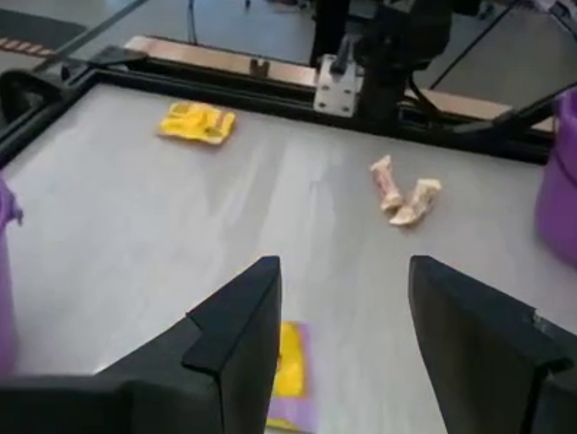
Operator: Jaw opening for the yellow packet near (194, 121)? No need to be exact.
Robot: 3 in.
Operator: Give me the direct distance from the tan sweet near (382, 170) to the yellow packet near (194, 121). No need to be exact.
Robot: 9 in.
